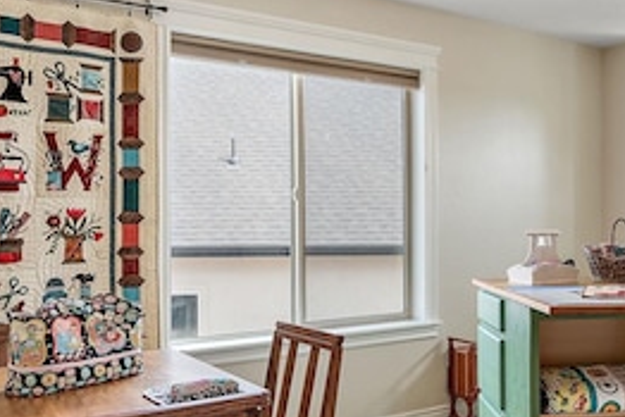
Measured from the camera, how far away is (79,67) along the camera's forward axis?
123 inches

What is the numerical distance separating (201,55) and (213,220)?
2.65ft

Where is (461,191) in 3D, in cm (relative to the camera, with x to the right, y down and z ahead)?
(95, -10, 426)

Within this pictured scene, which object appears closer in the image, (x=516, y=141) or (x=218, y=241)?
(x=218, y=241)

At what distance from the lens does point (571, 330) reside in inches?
107

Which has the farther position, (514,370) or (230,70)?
(230,70)

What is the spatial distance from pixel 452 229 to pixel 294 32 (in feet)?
4.95

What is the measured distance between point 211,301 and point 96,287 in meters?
0.63

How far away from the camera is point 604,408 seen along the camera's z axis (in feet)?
7.85

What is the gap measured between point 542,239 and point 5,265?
2.18m

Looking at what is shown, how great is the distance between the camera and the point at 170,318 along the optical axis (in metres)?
3.37

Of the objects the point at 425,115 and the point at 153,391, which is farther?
the point at 425,115

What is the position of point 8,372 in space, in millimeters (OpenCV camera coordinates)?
(-877, 487, 2179)

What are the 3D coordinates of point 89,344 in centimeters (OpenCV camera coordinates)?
(-65, 41, 217)

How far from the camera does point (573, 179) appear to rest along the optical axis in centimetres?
477

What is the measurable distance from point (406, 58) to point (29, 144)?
2.08 m

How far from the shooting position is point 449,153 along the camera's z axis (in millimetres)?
4211

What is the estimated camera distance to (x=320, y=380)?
12.4 ft

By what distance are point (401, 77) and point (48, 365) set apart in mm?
2647

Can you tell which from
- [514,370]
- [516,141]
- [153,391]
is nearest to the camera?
[153,391]

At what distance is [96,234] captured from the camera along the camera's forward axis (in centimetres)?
313

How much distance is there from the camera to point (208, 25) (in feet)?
11.4

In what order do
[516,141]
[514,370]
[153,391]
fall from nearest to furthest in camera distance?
1. [153,391]
2. [514,370]
3. [516,141]
